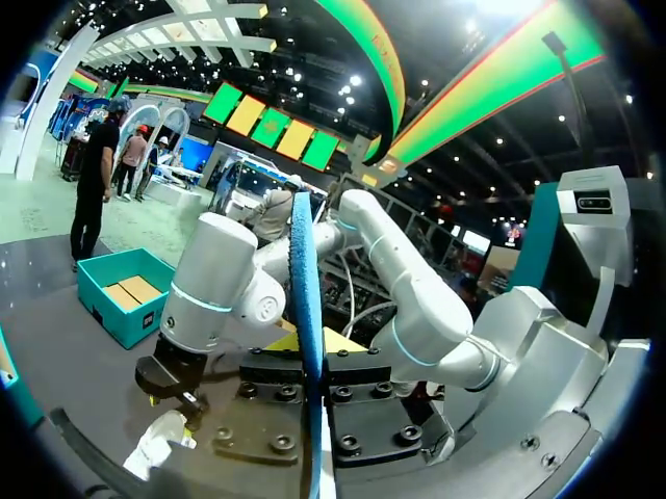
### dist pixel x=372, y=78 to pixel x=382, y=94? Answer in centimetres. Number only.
42.3

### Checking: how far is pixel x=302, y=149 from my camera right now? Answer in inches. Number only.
244.7

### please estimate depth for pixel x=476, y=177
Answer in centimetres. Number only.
527.4

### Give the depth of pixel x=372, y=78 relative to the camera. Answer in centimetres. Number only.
345.4

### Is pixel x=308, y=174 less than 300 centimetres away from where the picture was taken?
no

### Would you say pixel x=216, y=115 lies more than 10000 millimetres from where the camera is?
no

